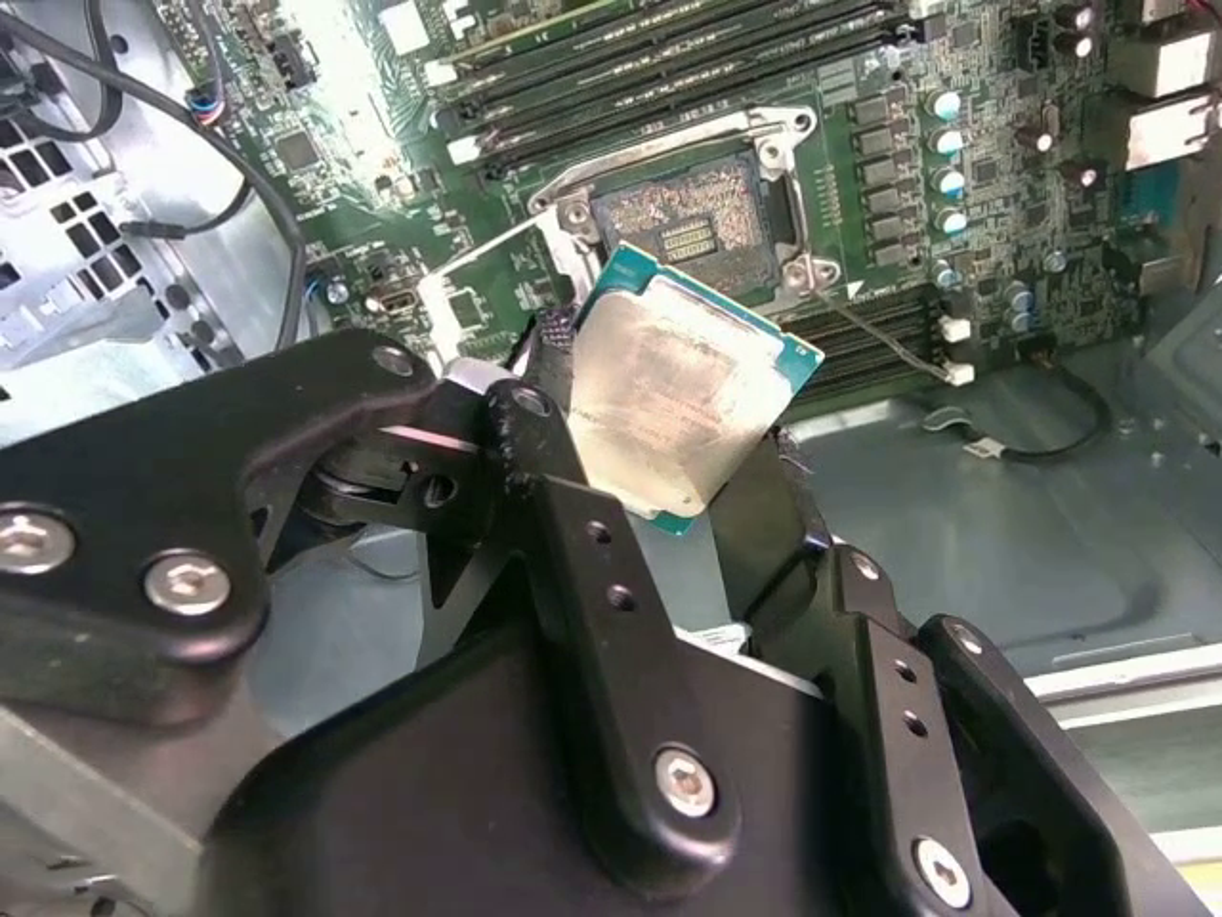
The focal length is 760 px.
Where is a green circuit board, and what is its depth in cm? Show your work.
Position in the image: (413, 123)
Opposite edges: (291, 195), (1173, 195)
Apparent size = 1173 − 291 = 882 px
Actual size ≈ 30.7 cm
Depth = focal length × actual size / apparent size = 760 × 30.7 / 882 = 26.5 cm
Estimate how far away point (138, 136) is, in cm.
27.3
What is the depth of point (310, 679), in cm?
29.3
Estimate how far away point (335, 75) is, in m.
0.25
